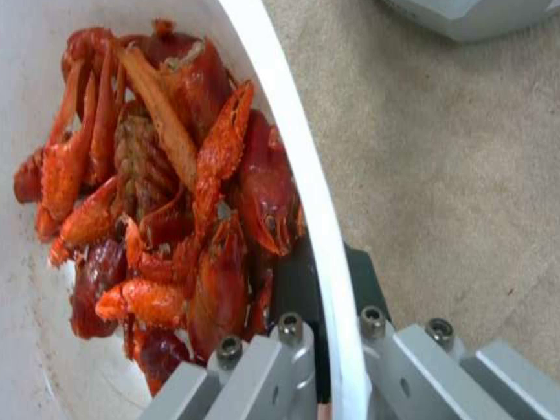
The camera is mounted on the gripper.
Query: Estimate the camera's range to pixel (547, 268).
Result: Approx. 574 mm.
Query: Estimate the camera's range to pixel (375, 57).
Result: Approx. 716 mm.
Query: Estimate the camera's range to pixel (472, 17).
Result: Approx. 531 mm.
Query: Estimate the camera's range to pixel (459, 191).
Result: Approx. 643 mm.
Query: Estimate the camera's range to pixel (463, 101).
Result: Approx. 637 mm.
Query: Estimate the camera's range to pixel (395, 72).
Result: Approx. 697 mm.
